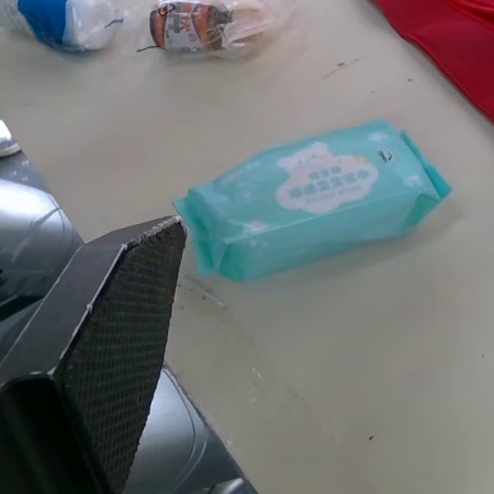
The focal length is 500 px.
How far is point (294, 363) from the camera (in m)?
0.177
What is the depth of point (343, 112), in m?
0.253
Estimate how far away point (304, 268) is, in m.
0.199
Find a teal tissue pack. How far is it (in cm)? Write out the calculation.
Location: (318, 196)
Endpoints: (296, 142), (329, 253)
Size in the image = sqrt((329 - 296)^2 + (253 - 142)^2) = 116 px
Real size ≈ 4.8 cm
Depth = focal length * real size / size in the image = 500 * 4.8 / 116 = 20.7 cm
